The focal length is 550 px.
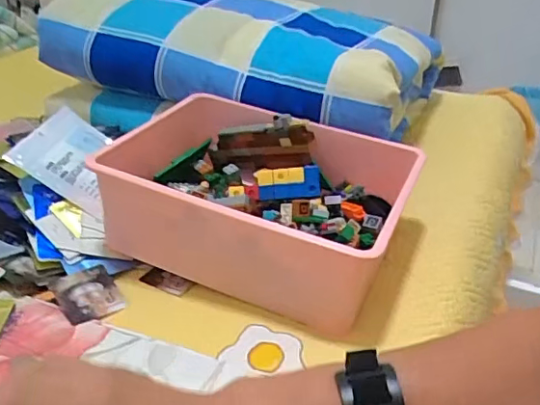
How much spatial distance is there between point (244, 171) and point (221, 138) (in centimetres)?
5.2

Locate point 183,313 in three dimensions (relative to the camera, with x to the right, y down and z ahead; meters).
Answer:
(-0.086, 0.111, 0.550)

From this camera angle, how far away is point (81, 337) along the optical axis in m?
0.51

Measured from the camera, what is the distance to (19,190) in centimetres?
63.9

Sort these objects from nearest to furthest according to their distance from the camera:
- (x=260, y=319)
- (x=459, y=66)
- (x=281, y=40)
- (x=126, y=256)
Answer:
(x=260, y=319), (x=126, y=256), (x=281, y=40), (x=459, y=66)

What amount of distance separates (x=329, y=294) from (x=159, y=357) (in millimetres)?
162

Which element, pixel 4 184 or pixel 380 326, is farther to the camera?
pixel 4 184

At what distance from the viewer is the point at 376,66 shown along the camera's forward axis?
2.203 ft

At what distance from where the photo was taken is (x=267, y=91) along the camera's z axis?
736 millimetres

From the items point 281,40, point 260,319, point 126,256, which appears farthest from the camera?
point 281,40

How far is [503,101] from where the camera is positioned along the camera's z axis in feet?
3.52

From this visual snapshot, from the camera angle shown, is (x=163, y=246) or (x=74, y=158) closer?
(x=163, y=246)

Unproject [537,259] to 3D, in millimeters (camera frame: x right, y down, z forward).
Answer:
(713, 153, 1490)

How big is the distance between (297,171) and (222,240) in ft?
0.38

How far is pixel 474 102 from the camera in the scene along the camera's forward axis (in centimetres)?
105.4

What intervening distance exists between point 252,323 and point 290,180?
153 mm

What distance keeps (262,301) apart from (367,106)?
272 mm

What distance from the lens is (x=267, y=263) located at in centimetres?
51.0

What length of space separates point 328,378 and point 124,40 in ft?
1.99

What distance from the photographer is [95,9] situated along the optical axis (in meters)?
0.88

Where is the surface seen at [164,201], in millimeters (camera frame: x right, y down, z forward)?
(-100, -1, 521)

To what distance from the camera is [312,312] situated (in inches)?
20.69

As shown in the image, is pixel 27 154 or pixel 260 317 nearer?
pixel 260 317
